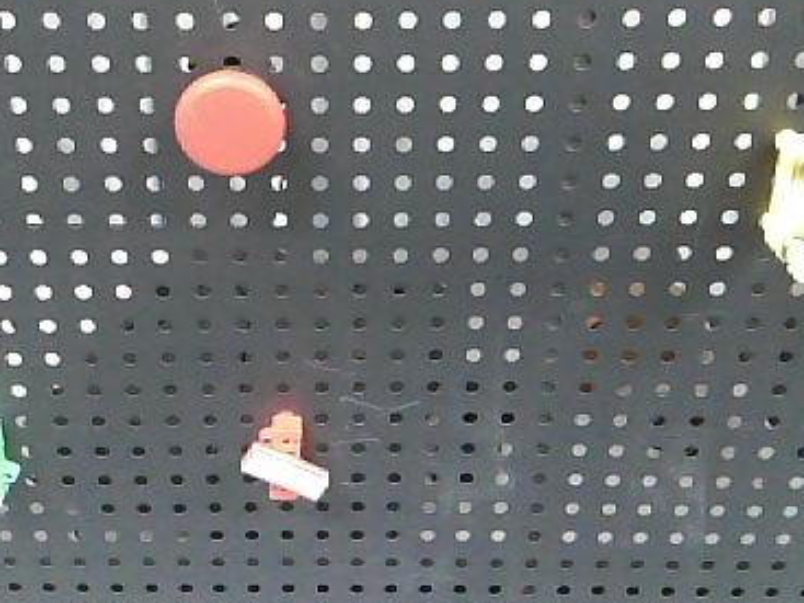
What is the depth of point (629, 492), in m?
0.477
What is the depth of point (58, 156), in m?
0.404
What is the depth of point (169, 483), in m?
0.474
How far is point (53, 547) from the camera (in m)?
0.492
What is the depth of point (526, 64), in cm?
38.8
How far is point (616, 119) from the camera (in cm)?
39.9
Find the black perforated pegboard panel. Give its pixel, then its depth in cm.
(515, 224), 41.8 cm
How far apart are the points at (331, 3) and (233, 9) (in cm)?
3.5
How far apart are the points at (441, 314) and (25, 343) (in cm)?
17.0
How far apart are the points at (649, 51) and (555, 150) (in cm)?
4.8
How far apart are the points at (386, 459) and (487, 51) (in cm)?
18.4
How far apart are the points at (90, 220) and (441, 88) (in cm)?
14.3
